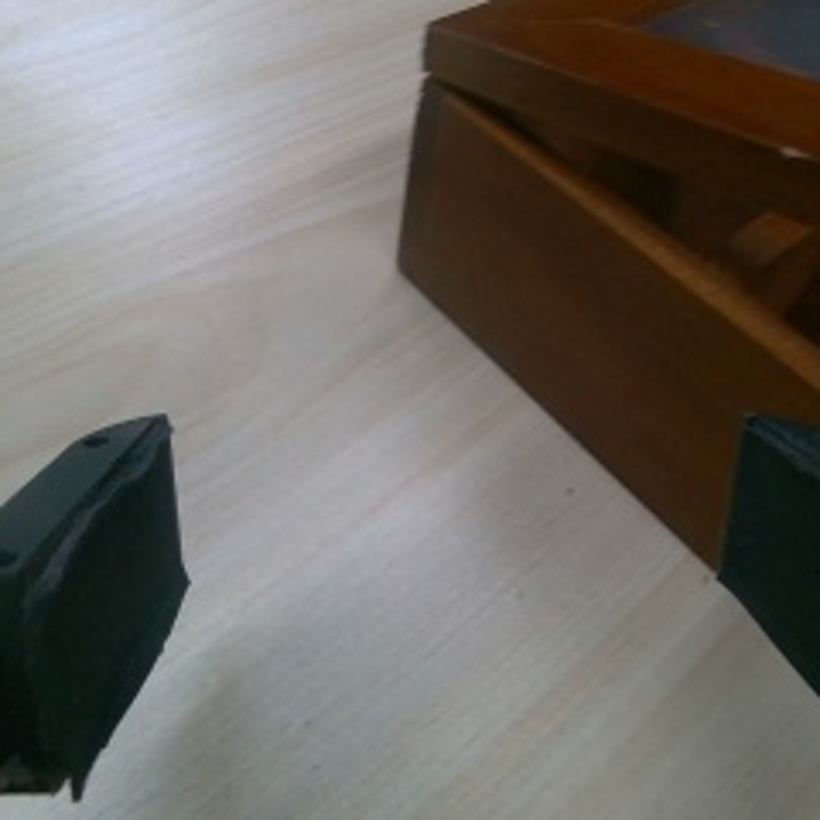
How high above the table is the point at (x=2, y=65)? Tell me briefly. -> It's 0.0 centimeters up.
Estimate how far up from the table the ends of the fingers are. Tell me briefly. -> I'd estimate 3.8 centimeters.
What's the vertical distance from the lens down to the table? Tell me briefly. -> It's 13.7 centimeters up.
